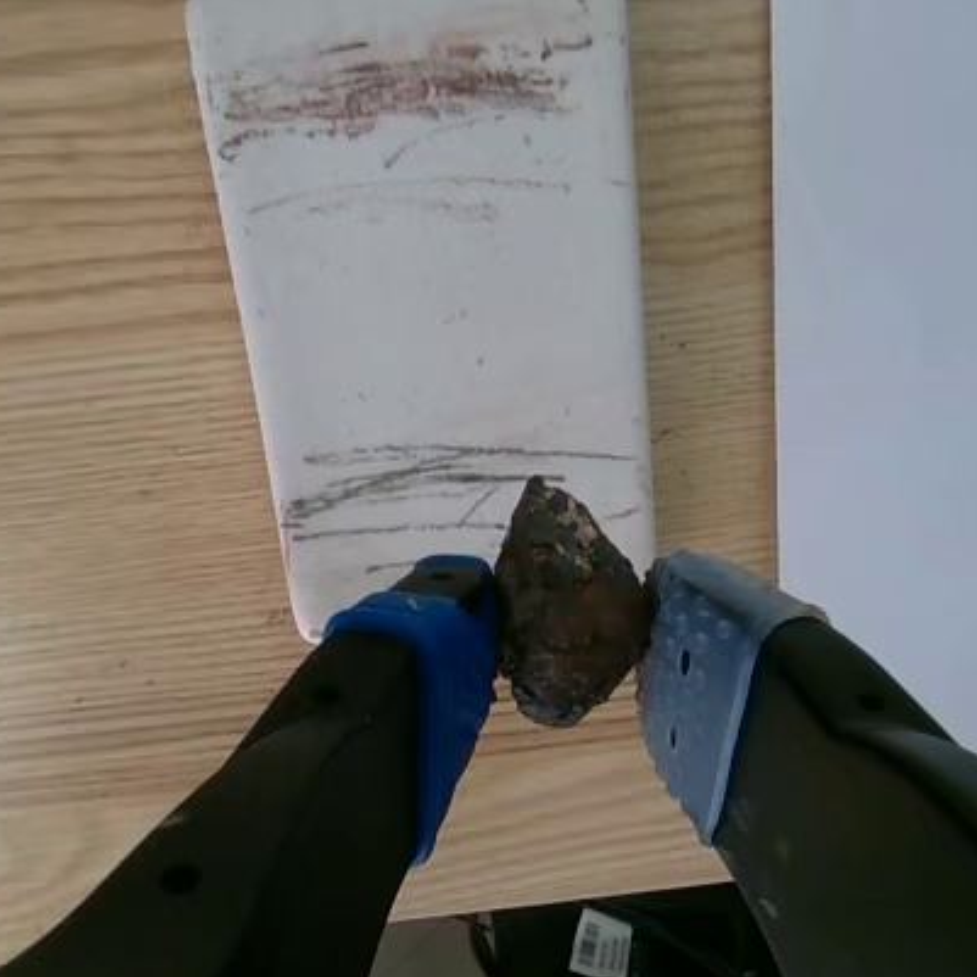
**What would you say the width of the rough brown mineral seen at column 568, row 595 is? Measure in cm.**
approximately 2.0 centimeters

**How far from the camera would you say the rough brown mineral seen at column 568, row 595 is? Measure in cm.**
approximately 12.6 centimeters

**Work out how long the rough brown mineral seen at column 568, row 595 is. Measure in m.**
approximately 0.032 meters

